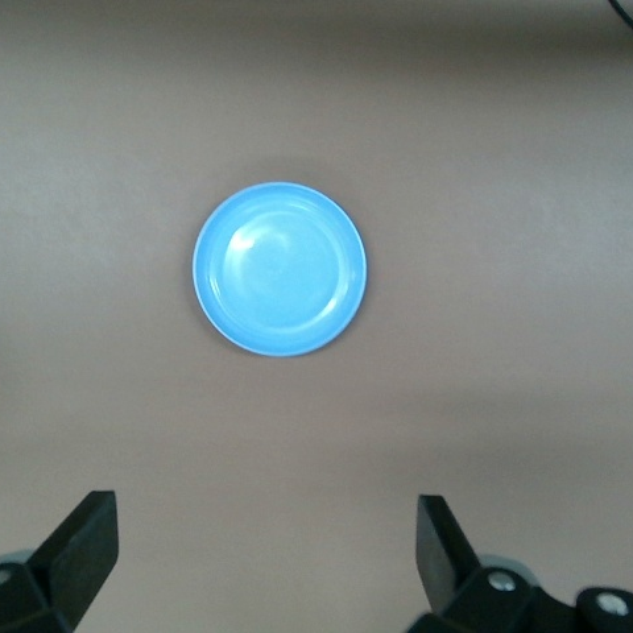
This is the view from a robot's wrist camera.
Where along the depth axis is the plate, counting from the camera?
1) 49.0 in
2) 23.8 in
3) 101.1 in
2)
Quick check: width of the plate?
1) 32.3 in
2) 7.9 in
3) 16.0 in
2)
